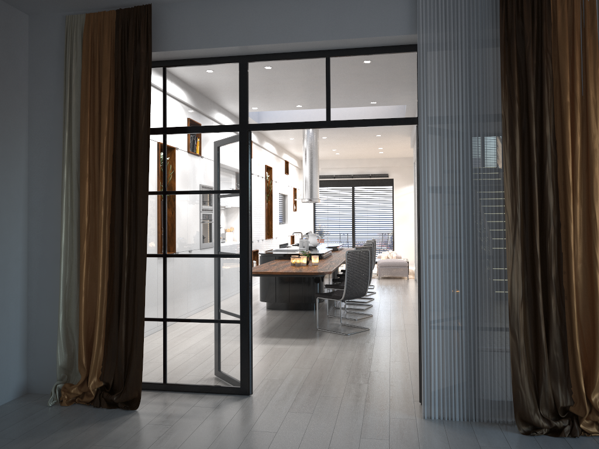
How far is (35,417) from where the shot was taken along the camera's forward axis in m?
3.66

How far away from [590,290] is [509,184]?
2.81 feet

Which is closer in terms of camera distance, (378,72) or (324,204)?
(378,72)

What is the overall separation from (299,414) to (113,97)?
2775 mm

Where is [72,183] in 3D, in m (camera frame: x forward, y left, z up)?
(4.08, 1.79, 0.22)

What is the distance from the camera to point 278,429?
3421 millimetres

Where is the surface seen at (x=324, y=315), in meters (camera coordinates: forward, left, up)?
(7.50, -0.36, -1.52)

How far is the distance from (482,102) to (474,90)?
0.33 feet

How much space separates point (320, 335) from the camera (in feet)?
20.4

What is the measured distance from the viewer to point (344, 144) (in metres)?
13.4

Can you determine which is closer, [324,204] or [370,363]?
[370,363]

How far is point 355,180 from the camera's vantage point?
54.5ft

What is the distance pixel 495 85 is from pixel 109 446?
343 centimetres

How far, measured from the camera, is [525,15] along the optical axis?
346 cm

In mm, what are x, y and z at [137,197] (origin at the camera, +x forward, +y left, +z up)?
(3892, 1214, 98)

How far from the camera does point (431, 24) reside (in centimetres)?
364

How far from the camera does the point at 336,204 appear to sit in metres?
16.8

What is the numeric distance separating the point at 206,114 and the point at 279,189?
9575 millimetres

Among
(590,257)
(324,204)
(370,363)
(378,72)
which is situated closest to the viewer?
(590,257)

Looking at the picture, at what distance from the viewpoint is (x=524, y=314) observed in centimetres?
337

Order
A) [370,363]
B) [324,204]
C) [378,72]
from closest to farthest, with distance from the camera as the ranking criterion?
[378,72]
[370,363]
[324,204]

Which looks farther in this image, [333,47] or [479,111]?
[333,47]

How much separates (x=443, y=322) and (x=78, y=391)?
276cm
